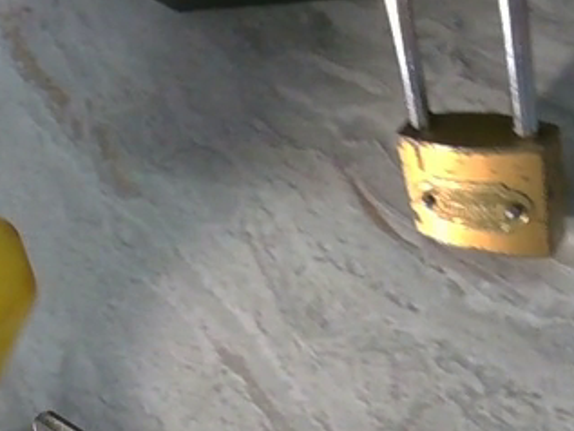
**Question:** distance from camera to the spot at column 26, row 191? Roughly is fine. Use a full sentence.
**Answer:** The camera sees the spot at column 26, row 191 at a depth of 259 mm.

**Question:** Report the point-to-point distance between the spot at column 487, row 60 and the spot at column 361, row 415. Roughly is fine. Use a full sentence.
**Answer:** The distance from the spot at column 487, row 60 to the spot at column 361, row 415 is 86 mm.

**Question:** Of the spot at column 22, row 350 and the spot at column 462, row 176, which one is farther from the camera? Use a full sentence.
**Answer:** Measured from the camera, the farther of the spot at column 462, row 176 and the spot at column 22, row 350 is the spot at column 22, row 350.

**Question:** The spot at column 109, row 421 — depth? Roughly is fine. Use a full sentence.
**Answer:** The distance between the lens and the spot at column 109, row 421 is 216 mm.

